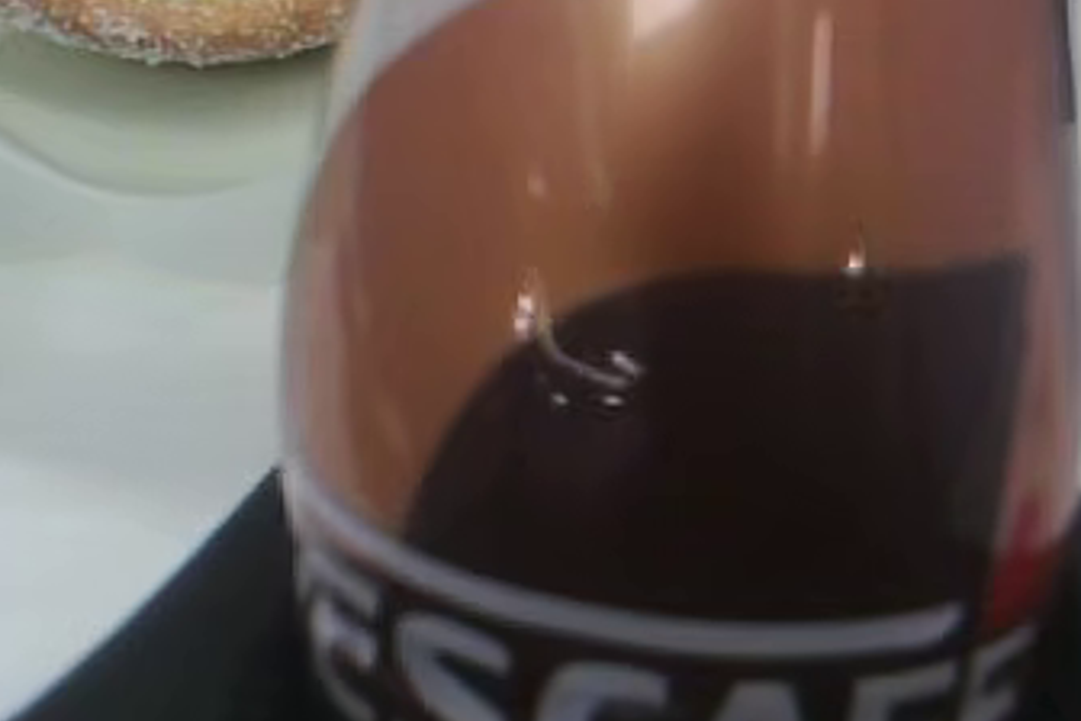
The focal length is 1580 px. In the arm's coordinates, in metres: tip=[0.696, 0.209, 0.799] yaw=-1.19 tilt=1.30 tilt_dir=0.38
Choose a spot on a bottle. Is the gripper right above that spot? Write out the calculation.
Bottle: at (702, 252)
Spot straight below the gripper: (665, 580)
Gap right in the image: about -0.001 m
Gap up in the image: about -0.018 m, ignoring height (the point only appears above the landing spot because of the viewpoint)
Image right, in the arm's axes = (cos(yaw), sin(yaw)) = (cos(-1.19), sin(-1.19)) = (0.372, -0.928)
Image up, in the arm's axes = (-sin(yaw), cos(yaw)) = (0.928, 0.372)
Move = gap right * image right + gap up * image up = -0.001 * (0.372, -0.928) + (-0.018) * (0.928, 0.372) = (-0.017, -0.006) m
New position = tip + move = (0.696, 0.209) + (-0.017, -0.006) = (0.679, 0.203) m
Distance to move = sqrt((-0.017)^2 + (-0.006)^2) = 0.018 m
Lined up (within 0.02 m)? 0.018 < 0.02, so yes
